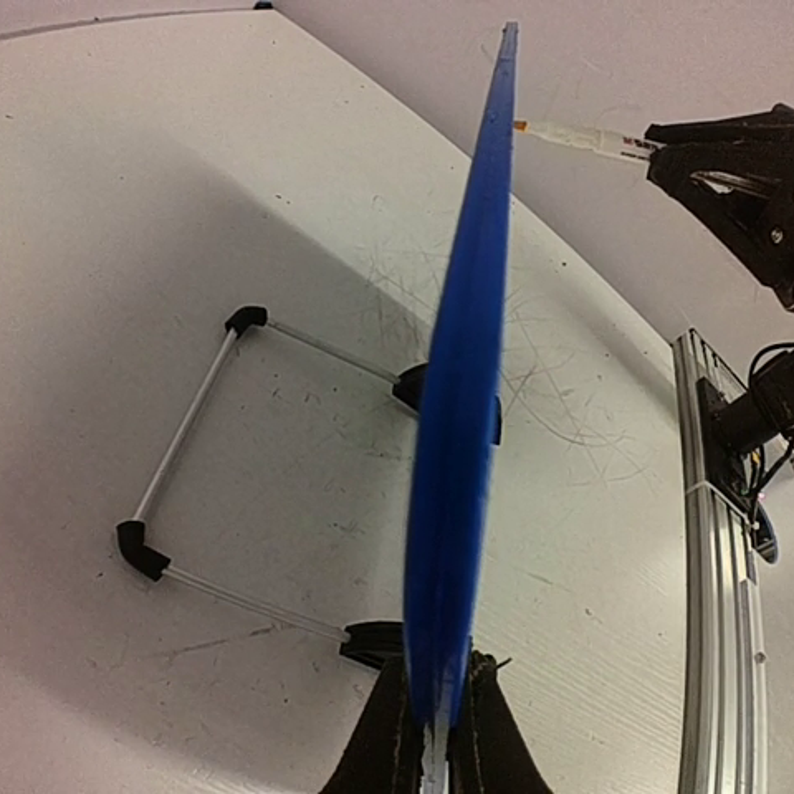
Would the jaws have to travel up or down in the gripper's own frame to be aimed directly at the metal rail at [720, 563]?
down
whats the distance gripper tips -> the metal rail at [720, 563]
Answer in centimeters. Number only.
43.9
